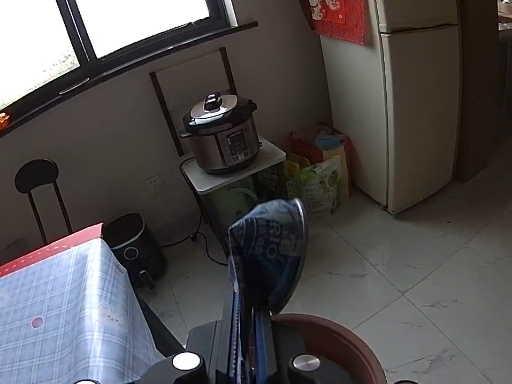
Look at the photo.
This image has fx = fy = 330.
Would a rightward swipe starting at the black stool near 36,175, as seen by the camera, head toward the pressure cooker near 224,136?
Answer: Yes.
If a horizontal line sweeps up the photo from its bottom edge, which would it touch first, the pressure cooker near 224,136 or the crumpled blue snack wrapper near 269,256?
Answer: The crumpled blue snack wrapper.
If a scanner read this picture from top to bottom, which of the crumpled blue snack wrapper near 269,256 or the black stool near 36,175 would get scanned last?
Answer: The crumpled blue snack wrapper.
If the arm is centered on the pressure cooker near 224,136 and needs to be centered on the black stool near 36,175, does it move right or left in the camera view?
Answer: Left.
